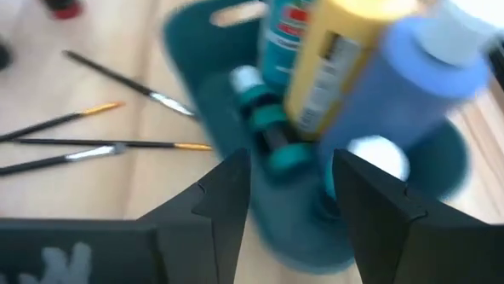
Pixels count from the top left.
Seen from the camera, would moving rightward make the gripper's sideways miss of the white cap @ [478, 12] worse? no
If the left half of the photo were blacked out, could you still see the yellow bottle @ [362, 2]? yes
Sweeping the yellow bottle @ [362, 2] closer to the white cap @ [478, 12]: fingers go on which side of the yellow bottle @ [362, 2], left or right, in the camera view? left
If a banner gradually covered the image from the top down, which of the big blue bottle @ [426, 73] or the white cap @ [478, 12] would be hidden first? the white cap
